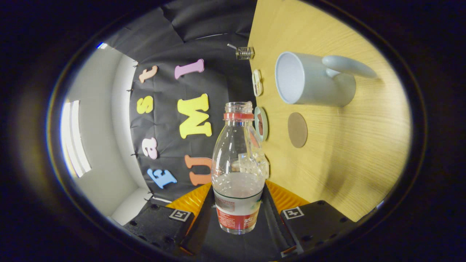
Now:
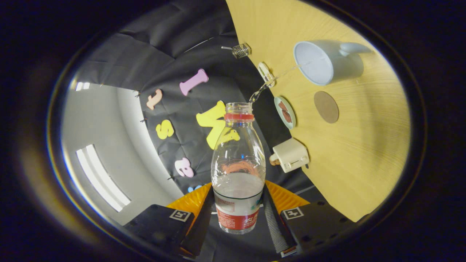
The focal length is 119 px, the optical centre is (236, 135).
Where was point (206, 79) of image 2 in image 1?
[201, 70]
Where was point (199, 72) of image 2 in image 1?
[198, 61]
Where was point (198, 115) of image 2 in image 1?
[180, 100]
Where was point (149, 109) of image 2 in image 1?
[139, 81]
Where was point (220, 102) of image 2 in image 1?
[204, 94]
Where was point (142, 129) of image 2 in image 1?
[125, 98]
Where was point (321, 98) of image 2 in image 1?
[295, 120]
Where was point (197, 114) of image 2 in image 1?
[179, 100]
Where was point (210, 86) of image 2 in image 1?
[202, 78]
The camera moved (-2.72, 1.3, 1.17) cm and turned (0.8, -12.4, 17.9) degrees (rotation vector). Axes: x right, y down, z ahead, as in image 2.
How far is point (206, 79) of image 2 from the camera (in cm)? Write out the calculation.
In image 1: (201, 70)
Lens distortion: too large to triangulate
Depth: about 86.5 cm
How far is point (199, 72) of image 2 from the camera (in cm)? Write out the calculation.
In image 1: (198, 61)
Lens distortion: too large to triangulate
Depth: about 86.5 cm
